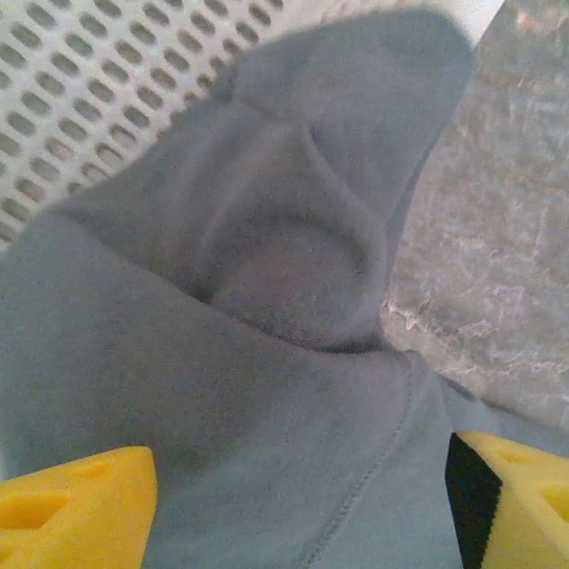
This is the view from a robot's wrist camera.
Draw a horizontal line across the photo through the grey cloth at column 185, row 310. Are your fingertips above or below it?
The fingertips appear below the grey cloth at column 185, row 310 in the photo.
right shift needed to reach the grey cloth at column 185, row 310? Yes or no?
no
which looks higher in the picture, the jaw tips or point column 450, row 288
Point column 450, row 288 is higher in the picture.
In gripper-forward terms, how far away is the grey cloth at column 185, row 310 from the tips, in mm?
Looks like 90 mm.
